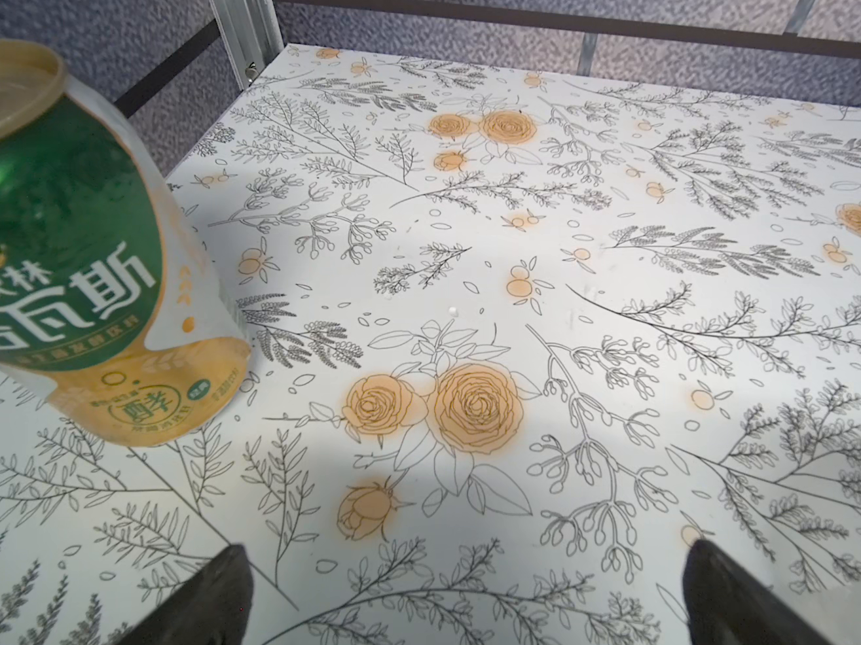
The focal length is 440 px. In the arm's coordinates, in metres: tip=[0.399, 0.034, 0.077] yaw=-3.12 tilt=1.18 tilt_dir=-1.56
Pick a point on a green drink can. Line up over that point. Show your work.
Green drink can: at (18, 241)
Spot straight below the gripper: (457, 611)
Error right in the picture ~ -0.098 m
Error up in the picture ~ 0.050 m
Picture right, in the arm's axes = (cos(yaw), sin(yaw)) = (cos(-3.12), sin(-3.12)) = (-1.000, -0.022)
Picture up, in the arm's axes = (-sin(yaw), cos(yaw)) = (0.022, -1.000)
Move = error right * picture right + error up * picture up = -0.098 * (-1.000, -0.022) + 0.050 * (0.022, -1.000) = (0.099, -0.048) m
New position = tip + move = (0.399, 0.034) + (0.099, -0.048) = (0.498, -0.014) m
Length of the move = sqrt(0.099**2 + (-0.048)**2) = 0.110 m
Lined up before moving (within 0.02 m)? 0.110 >= 0.02, so no
